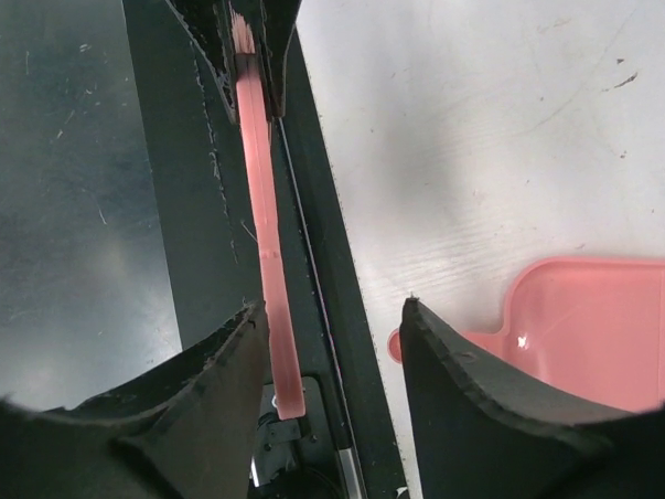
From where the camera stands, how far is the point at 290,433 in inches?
15.29

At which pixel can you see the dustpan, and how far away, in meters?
(602, 329), 0.333 meters

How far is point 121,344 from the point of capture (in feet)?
1.423

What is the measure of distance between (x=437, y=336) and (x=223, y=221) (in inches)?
13.21

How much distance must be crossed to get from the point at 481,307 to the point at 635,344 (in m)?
0.107

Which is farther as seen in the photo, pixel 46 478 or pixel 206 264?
pixel 206 264

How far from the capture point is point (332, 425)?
38.2 centimetres

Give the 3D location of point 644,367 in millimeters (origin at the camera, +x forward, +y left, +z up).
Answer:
(324, -218, -82)

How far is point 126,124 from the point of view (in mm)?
454

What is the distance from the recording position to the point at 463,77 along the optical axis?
1.230 ft

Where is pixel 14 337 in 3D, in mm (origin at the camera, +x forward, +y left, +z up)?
(466, 316, -87)

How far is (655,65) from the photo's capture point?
341 millimetres

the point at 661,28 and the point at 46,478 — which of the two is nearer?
the point at 46,478

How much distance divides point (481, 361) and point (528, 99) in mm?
323

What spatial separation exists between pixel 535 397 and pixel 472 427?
0.043 ft

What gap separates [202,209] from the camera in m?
0.424

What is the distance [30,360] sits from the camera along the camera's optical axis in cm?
45.9

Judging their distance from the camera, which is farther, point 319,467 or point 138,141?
point 138,141
